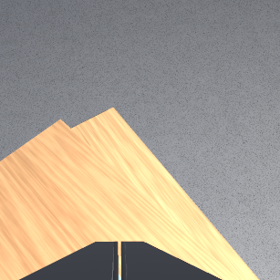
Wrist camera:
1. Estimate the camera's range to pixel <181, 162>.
1.181 meters.
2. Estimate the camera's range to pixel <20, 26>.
1.640 meters.
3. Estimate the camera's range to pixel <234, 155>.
1.207 meters.
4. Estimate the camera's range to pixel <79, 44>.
1.560 meters.
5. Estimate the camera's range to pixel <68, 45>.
1.550 meters.
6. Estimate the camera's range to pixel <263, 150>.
1.225 meters.
